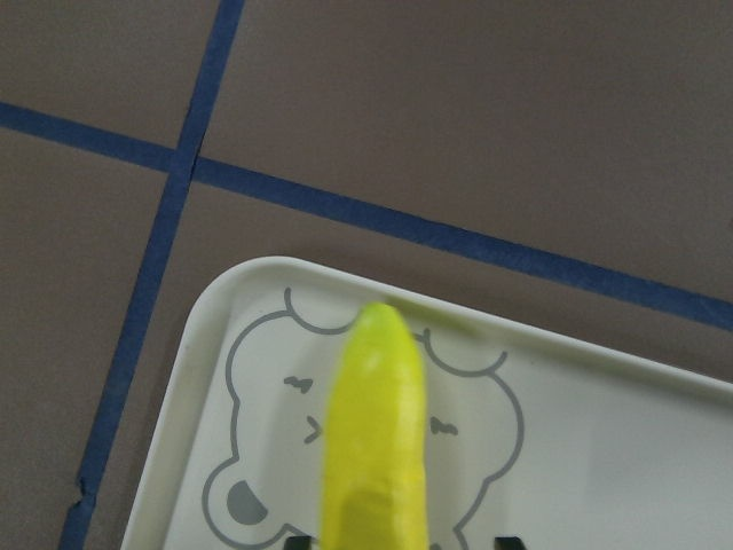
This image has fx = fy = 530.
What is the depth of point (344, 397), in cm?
17.0
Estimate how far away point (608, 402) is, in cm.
19.1
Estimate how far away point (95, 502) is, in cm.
20.7
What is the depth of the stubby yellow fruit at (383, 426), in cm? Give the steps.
Actual span ≈ 3.1 cm
Edge pixels: (325, 426), (424, 426)
Apparent span = 424 - 325 = 99 px
Distance from the camera = focal length * actual span / apparent span = 530 * 3.1 / 99 = 16.6 cm
